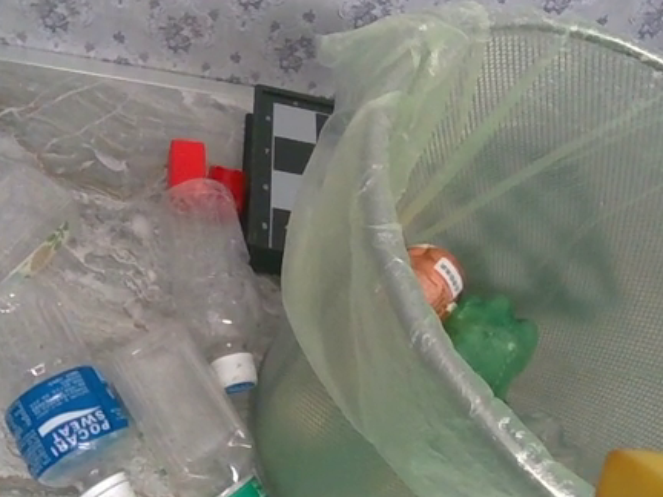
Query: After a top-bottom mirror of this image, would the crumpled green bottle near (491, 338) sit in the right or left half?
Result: right
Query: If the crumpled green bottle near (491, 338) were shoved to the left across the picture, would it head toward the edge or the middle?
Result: the middle
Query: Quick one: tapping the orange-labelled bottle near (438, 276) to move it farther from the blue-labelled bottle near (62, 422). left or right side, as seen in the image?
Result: left
